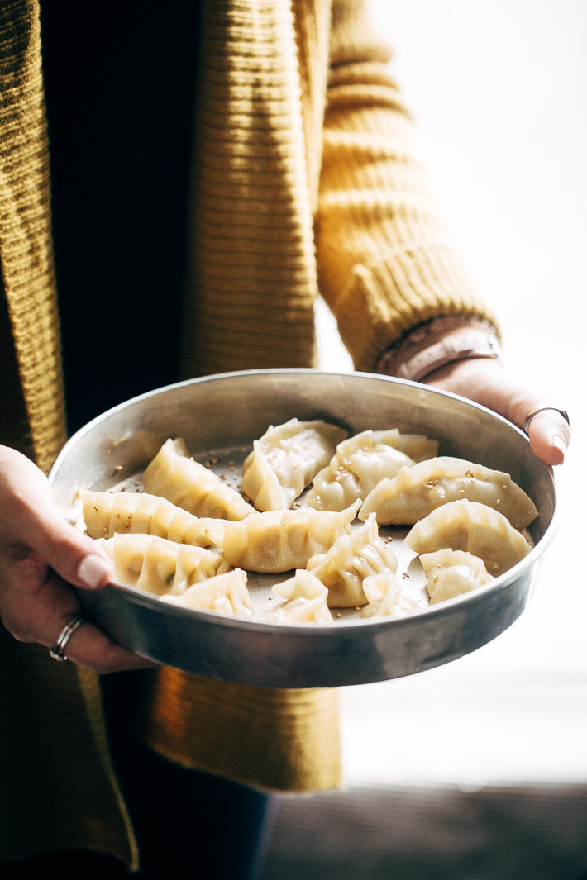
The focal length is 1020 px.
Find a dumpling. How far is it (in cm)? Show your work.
Location: (444, 489)
Edge pixels: (368, 495), (522, 491)
Size in the image = √((522 - 368)² + (495 - 491)²) = 154 px
Physical size ≈ 7.5 cm
Distance from the camera = focal length × physical size / size in the image = 1020 × 7.5 / 154 = 49.7 cm
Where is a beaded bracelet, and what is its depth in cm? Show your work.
Location: (439, 347)
Edge pixels: (377, 366), (494, 330)
Size in the image = √((494 - 377)² + (366 - 330)²) = 122 px
Physical size ≈ 6.7 cm
Distance from the camera = focal length × physical size / size in the image = 1020 × 6.7 / 122 = 56.0 cm
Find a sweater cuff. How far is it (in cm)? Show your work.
Location: (402, 299)
Edge pixels: (339, 329), (465, 269)
Size in the image = √((465 - 339)² + (329 - 269)²) = 140 px
Physical size ≈ 7.7 cm
Distance from the camera = focal length × physical size / size in the image = 1020 × 7.7 / 140 = 56.1 cm
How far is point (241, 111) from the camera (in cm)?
52.1
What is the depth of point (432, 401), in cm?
51.6
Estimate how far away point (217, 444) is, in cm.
53.9
